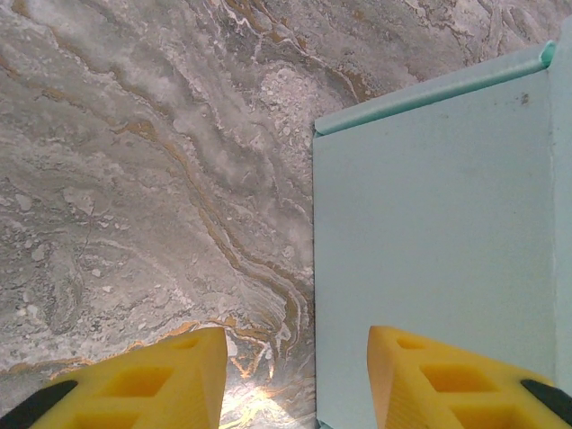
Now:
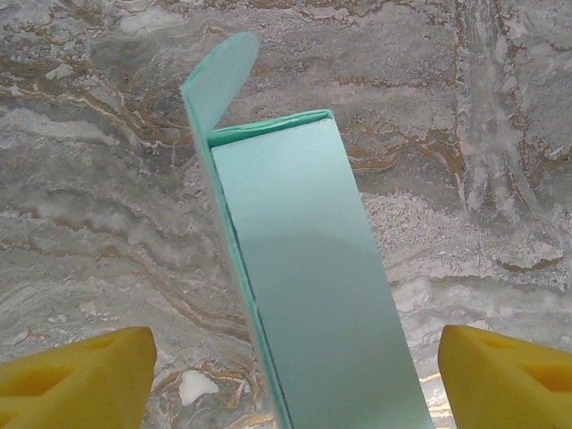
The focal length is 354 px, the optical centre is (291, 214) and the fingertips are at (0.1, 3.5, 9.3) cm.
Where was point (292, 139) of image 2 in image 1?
out of view
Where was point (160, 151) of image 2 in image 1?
[244, 33]
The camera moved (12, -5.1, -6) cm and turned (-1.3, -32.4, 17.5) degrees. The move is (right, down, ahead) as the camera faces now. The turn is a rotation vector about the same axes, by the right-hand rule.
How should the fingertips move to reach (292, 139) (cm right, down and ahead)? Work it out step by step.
In image 1: out of view, so can't triangulate
Estimated depth ~ 10.5 cm
Right of the camera = (x - centre x) * depth / focal length = (292 - 291) * 10.5 / 354 = 0.0 cm
Down from the camera = (y - centre y) * depth / focal length = (139 - 214) * 10.5 / 354 = -2.2 cm
From the fingertips = (right, down, depth) - fingertips = (0.0, -2.2, 10.5) - (0.1, 3.5, 9.3) = (-0.1, -5.7, 1.2) cm
Between the fingers? no
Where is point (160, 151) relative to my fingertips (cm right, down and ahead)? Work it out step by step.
In image 1: (244, 33)
Lens distortion: small
Corrected for the turn = (244, 33) rotated by (1.3, 32.4, -17.5) degrees = (391, 6)
Parallax in x = 391 - 160 = 231 px
Pixels from centre = 391 - 291 = 100 px
Depth = (focal length * move right - pixels from centre * move ahead) / parallax = (354 * 12 - 100 * (-6)) / 231 = (4248 - (-600)) / 231 = 4848 / 231 = 21.0 cm
Right of the camera = (x - centre x) * depth / focal length = (160 - 291) * 21.0 / 354 = -7.8 cm
Down from the camera = (y - centre y) * depth / focal length = (151 - 214) * 21.0 / 354 = -3.7 cm
From the fingertips = (right, down, depth) - fingertips = (-7.8, -3.7, 21.0) - (0.1, 3.5, 9.3) = (-7.9, -7.2, 11.7) cm
Between the fingers? no
